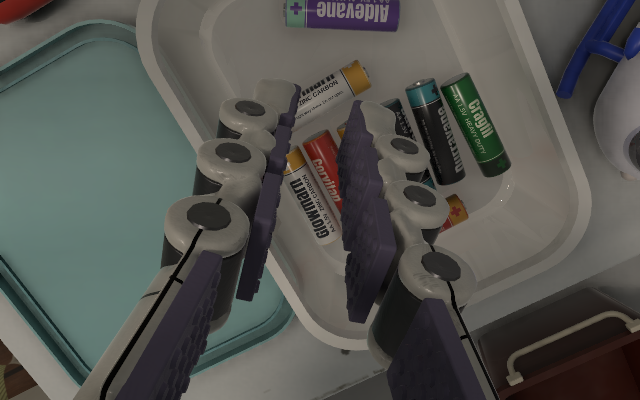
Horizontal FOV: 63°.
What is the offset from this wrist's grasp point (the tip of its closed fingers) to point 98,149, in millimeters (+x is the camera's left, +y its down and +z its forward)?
(106, -11, 102)

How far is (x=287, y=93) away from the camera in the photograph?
0.147 m

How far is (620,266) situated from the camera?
611 mm

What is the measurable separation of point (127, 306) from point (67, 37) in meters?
0.137

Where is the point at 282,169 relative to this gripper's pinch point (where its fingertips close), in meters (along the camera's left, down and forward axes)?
(0.008, 0.007, -0.030)

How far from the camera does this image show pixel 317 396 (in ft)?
0.980

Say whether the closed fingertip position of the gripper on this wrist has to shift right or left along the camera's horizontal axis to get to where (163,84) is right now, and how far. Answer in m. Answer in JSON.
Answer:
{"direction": "left", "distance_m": 0.058}

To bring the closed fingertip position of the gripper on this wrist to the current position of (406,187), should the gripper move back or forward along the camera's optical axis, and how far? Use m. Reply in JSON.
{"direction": "back", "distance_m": 0.030}

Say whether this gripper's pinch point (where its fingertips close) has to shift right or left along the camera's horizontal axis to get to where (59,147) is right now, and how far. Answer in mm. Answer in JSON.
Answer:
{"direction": "left", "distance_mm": 125}

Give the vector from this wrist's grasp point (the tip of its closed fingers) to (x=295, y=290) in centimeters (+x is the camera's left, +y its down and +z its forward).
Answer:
(1.0, 5.3, 7.4)

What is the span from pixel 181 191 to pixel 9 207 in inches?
3.39

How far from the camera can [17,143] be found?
0.818 ft

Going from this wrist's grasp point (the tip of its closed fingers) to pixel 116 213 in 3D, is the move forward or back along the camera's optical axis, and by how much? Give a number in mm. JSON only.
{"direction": "forward", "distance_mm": 112}

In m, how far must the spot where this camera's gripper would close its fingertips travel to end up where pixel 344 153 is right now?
0.013

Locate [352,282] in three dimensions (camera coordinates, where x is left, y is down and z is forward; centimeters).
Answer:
(-0.7, 1.8, 11.4)

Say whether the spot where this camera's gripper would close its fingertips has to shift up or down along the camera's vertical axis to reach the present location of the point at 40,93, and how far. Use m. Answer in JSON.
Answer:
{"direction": "up", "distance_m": 0.036}

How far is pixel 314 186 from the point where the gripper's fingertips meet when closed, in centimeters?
9.8

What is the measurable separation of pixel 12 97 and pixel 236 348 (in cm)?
16.7

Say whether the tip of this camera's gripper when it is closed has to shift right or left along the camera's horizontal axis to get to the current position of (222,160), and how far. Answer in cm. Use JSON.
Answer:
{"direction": "left", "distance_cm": 2.0}

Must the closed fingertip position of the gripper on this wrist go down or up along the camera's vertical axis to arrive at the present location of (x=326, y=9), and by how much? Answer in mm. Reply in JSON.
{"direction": "up", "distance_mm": 67}
